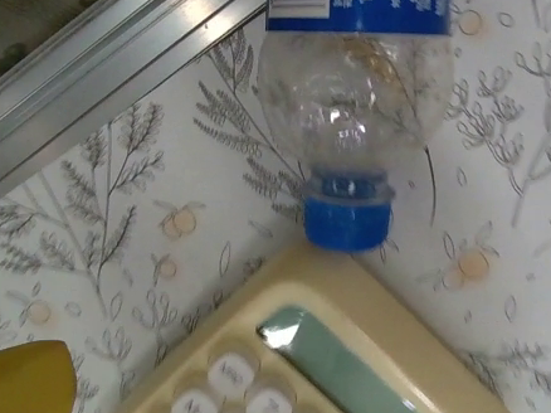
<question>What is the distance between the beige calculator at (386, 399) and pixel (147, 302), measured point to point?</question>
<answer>Roughly 9.9 cm.</answer>
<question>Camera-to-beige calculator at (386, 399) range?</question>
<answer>Roughly 17.8 cm.</answer>
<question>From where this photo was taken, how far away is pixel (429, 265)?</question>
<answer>Roughly 19.3 cm.</answer>
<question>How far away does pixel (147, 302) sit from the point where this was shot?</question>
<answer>Roughly 20.0 cm.</answer>
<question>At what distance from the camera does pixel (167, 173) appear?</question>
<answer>Roughly 19.1 cm.</answer>
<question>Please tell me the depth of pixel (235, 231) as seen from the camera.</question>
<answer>Roughly 19.3 cm.</answer>
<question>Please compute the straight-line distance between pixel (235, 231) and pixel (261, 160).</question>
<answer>Roughly 2.9 cm.</answer>
